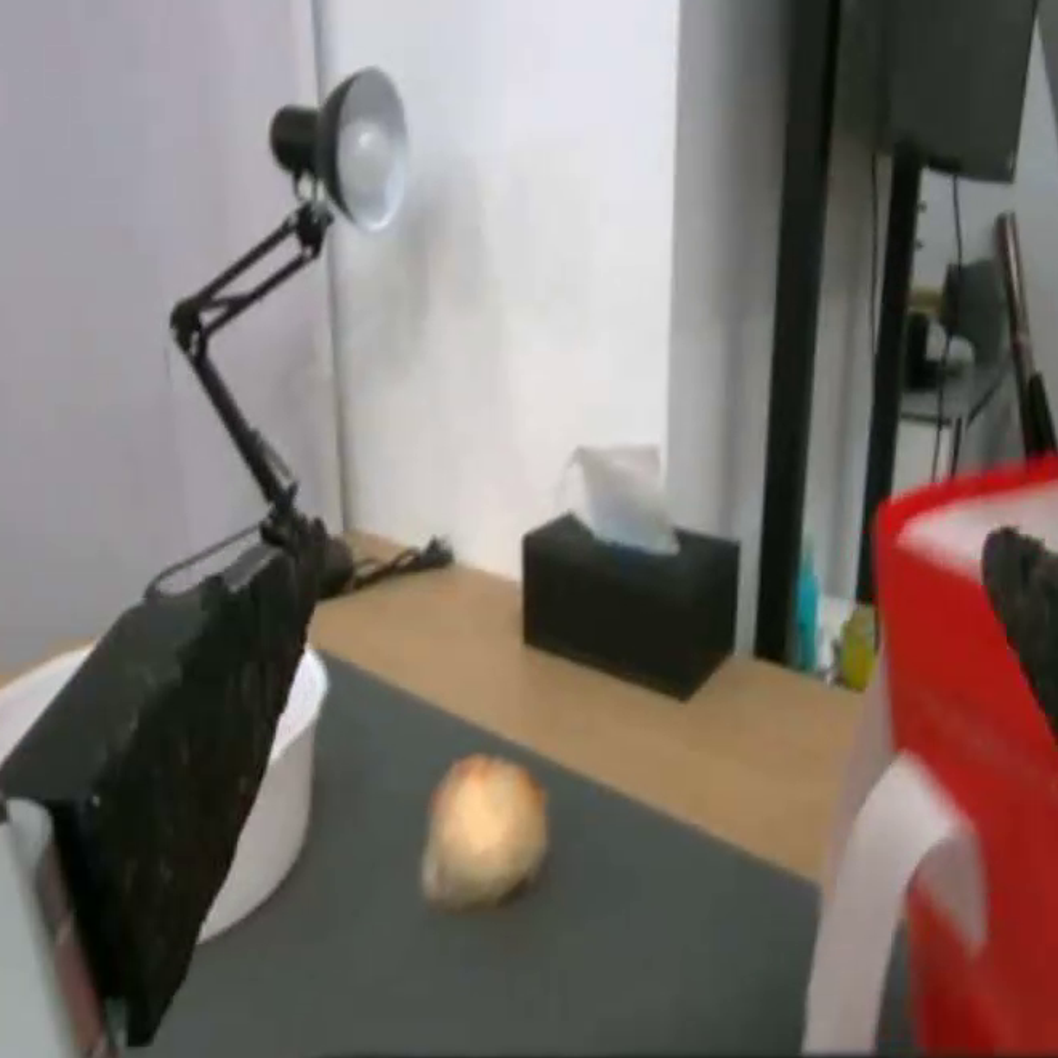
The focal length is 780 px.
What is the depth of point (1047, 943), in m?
0.16
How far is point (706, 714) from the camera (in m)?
0.76
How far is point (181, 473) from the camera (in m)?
1.29
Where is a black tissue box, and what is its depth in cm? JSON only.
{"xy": [633, 601], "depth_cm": 77.5}
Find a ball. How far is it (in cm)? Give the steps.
Location: (486, 827)
Edge pixels: (426, 825), (548, 843)
Apparent size = √((548 - 426)² + (843 - 825)²) = 123 px
True size ≈ 8.4 cm
Distance from the camera = focal length × true size / apparent size = 780 × 8.4 / 123 = 53.3 cm
